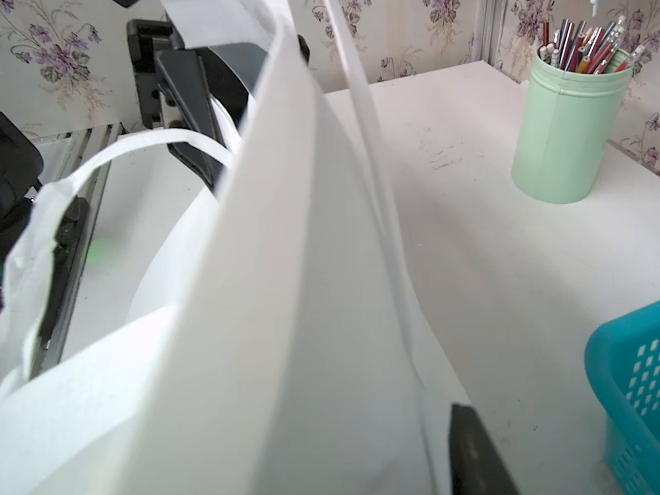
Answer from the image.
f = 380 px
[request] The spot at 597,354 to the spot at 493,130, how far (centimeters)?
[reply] 43.7
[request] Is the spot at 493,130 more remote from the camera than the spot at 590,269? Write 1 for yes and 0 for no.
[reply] 1
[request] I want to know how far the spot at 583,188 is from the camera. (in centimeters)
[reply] 41.4
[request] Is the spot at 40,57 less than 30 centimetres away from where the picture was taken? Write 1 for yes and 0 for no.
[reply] 0
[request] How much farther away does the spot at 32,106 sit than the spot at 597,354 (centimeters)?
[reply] 48.1
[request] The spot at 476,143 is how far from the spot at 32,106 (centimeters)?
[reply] 70.0
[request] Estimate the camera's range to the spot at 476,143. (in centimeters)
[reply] 53.9
